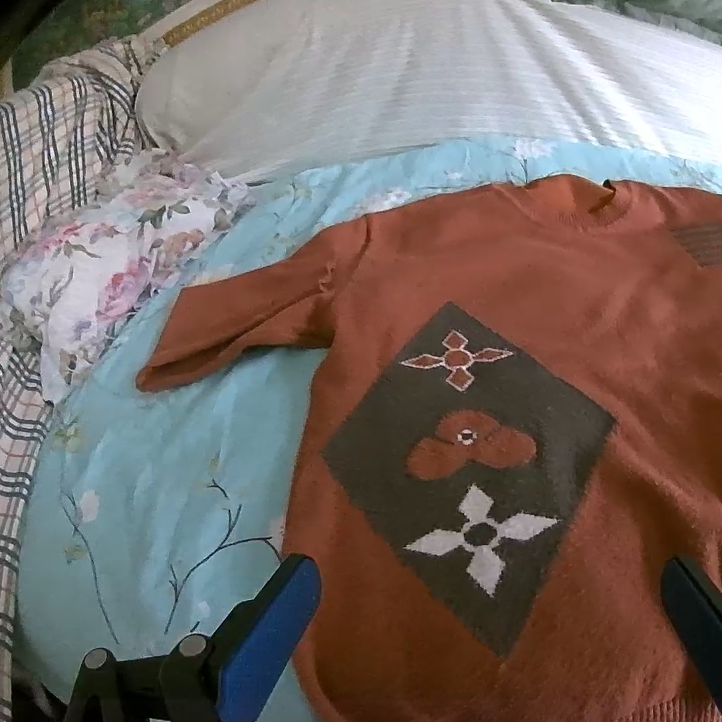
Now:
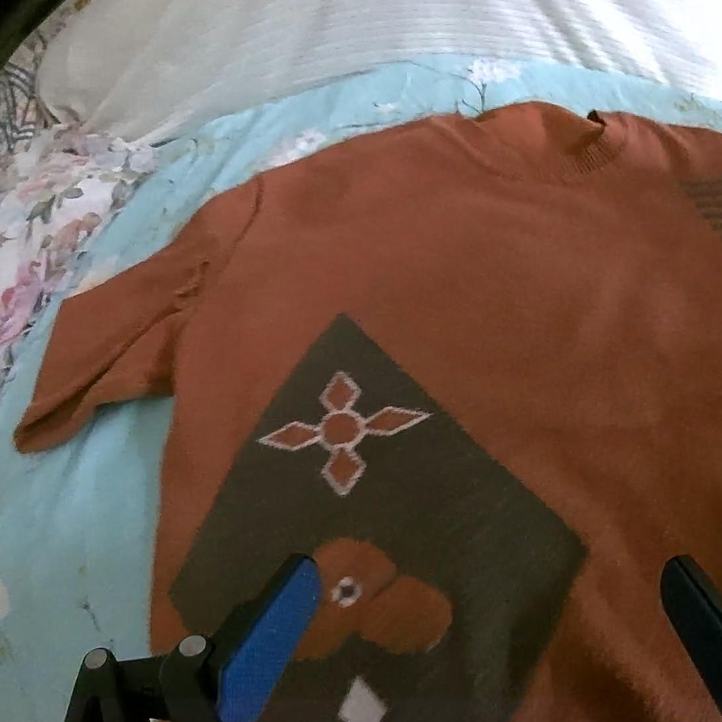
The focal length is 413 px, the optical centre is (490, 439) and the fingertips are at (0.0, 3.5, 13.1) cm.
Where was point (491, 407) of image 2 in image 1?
[551, 351]
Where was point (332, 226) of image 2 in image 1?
[430, 252]
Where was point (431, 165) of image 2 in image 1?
[496, 218]
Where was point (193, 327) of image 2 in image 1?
[340, 301]
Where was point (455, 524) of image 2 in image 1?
[534, 404]
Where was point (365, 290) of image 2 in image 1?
[462, 289]
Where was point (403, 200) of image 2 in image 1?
[479, 240]
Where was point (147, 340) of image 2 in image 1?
[295, 309]
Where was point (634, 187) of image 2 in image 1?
[637, 233]
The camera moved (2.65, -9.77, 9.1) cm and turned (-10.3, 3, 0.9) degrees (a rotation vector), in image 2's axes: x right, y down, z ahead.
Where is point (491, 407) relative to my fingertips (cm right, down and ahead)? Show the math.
Match in image 1: (551, 351)
Lens distortion: small
With the camera's turn undone = (551, 351) rotated by (10.3, -3, -0.9) degrees = (530, 269)
Shift in y = 269 - 407 = -138 px
Pixels from centre = 269 - 439 = -170 px
Depth = (focal length * move down - pixels from centre * move ahead) / shift = (413 * (-9.77) - (-170) * 9.1) / (-138) = (-4035.01 - (-1547)) / (-138) = -2488.01 / (-138) = 18.0 cm
Right of the camera = (x - centre x) * depth / focal length = (491 - 490) * 18.0 / 413 = 0.0 cm
Down from the camera = (y - centre y) * depth / focal length = (407 - 439) * 18.0 / 413 = -1.4 cm
Offset = (right, down, depth) - fingertips = (0.0, -1.4, 18.0) - (0.0, 3.5, 13.1) = (0.0, -4.9, 4.9) cm
Between the fingers? no
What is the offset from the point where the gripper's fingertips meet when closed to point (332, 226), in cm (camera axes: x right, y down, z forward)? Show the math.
Match in image 1: (430, 252)
Lens distortion: too large to triangulate
Depth: about 22.1 cm
Right of the camera: about -10.0 cm
Down from the camera: about -13.4 cm
Offset = (right, down, depth) - fingertips = (-10.0, -13.4, 22.1) - (0.0, 3.5, 13.1) = (-10.0, -16.9, 9.0) cm
Between the fingers? no
